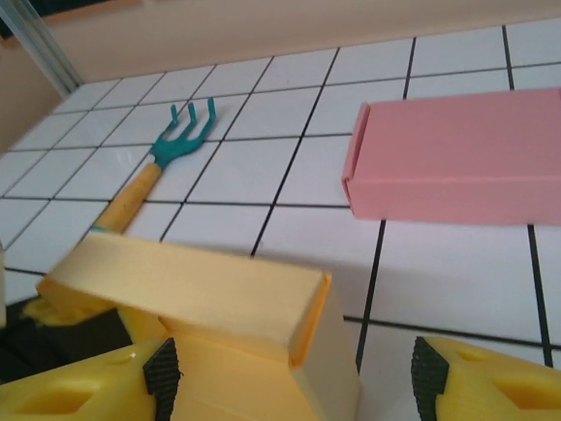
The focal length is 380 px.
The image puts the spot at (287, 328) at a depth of 138mm.
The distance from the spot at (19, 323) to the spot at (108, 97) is 537mm.
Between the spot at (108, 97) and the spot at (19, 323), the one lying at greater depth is the spot at (108, 97).
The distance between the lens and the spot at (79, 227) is 410mm.
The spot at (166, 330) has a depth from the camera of 262mm.
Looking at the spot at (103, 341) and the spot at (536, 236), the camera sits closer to the spot at (103, 341).
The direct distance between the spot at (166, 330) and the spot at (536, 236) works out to 259mm.
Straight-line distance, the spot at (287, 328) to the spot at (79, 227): 349mm.
